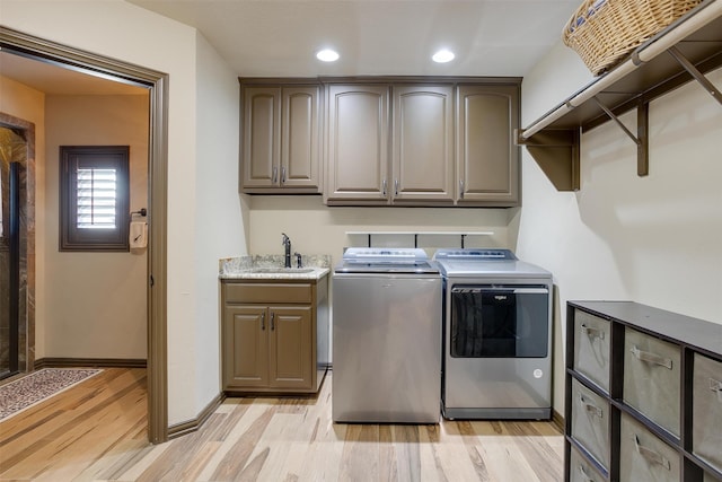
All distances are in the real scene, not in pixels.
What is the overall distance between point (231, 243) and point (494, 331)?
6.44 ft

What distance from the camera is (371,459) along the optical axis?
1854mm

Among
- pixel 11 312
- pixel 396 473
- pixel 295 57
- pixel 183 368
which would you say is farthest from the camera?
pixel 11 312

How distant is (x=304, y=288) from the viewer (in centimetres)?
251

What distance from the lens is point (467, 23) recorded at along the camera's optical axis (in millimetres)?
2018

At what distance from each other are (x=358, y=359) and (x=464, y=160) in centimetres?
168

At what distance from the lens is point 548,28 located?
2045 mm

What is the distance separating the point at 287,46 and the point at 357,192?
43.2 inches

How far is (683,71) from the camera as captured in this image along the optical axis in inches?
49.6

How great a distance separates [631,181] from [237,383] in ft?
8.62

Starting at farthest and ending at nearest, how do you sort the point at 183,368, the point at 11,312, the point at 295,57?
the point at 11,312
the point at 295,57
the point at 183,368

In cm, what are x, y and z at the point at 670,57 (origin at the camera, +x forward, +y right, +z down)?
(112, 99, -59)

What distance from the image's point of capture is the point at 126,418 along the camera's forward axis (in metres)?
2.26

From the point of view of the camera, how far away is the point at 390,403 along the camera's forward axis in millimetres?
2201

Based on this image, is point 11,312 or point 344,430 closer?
point 344,430

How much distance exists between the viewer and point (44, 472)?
1.74 m

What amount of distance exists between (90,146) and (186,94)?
1763mm

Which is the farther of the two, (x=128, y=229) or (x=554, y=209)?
(x=128, y=229)

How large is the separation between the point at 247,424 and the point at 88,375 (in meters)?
1.75

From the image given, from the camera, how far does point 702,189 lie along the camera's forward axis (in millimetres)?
1229

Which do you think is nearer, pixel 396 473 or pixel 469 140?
pixel 396 473

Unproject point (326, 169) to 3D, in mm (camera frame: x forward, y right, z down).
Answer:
(2758, -270, -558)

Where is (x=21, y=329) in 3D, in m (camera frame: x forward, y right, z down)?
(2.99, -2.89, 0.75)
